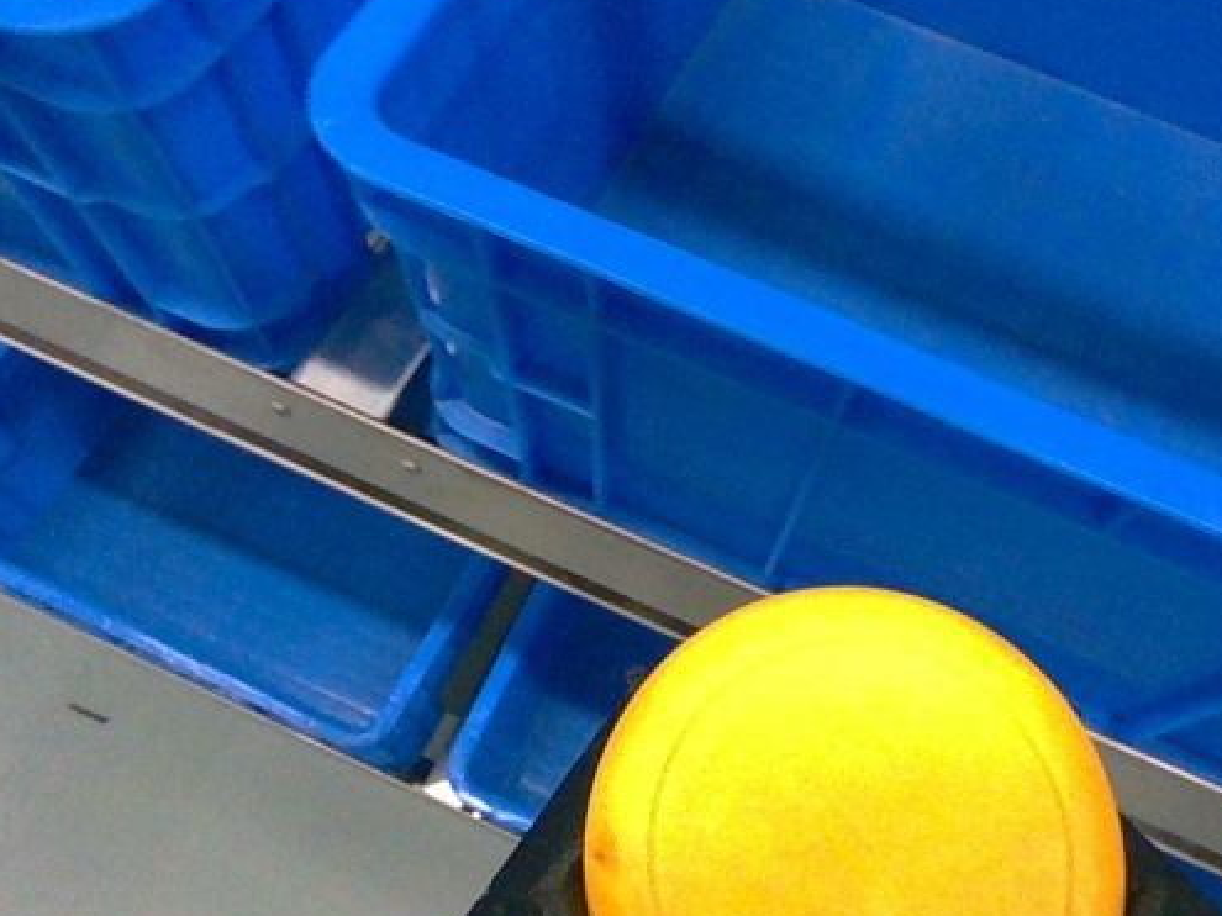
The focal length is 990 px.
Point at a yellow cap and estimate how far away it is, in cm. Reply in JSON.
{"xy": [857, 835], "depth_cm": 6.6}
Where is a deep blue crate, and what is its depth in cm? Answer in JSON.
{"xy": [998, 253], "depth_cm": 45.0}
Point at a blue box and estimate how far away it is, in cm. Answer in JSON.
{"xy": [122, 38], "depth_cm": 23.7}
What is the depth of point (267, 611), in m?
0.84
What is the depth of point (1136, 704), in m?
0.32
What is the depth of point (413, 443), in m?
0.35
